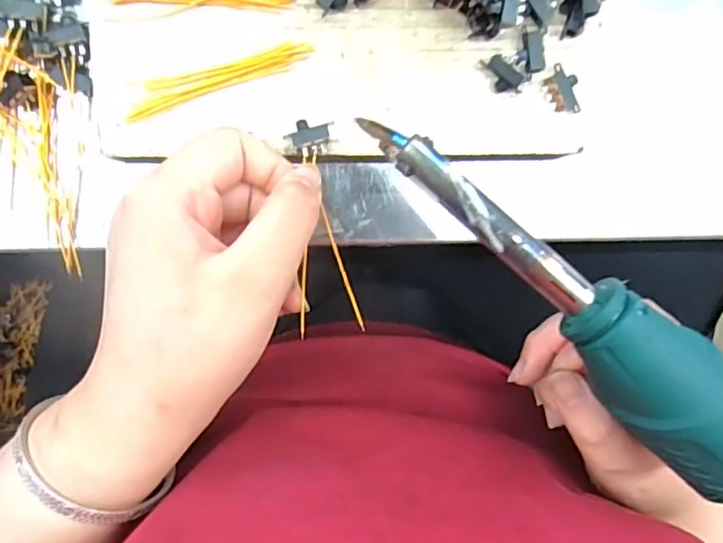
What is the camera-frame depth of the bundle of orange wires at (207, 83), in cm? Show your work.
Edge pixels: (129, 112), (313, 47)
Real size parallel to the image plane: about 8.2 cm
Apparent size = sqrt((313 - 129)^2 + (112 - 47)^2) = 195 px
Focal length: about 570 px
Distance from the camera = focal length * real size / apparent size = 570 * 8.2 / 195 = 24.0 cm
